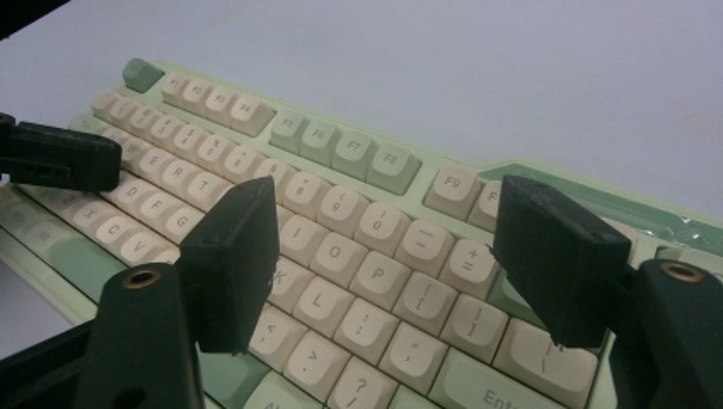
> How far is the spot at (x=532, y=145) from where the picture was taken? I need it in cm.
20.1 cm.
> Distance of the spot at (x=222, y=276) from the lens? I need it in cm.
6.9 cm.
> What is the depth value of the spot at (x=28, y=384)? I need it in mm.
61 mm.
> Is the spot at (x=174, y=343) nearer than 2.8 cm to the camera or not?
No.
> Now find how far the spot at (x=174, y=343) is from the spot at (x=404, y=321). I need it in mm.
90 mm.
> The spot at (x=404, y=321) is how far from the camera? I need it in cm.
13.1 cm.
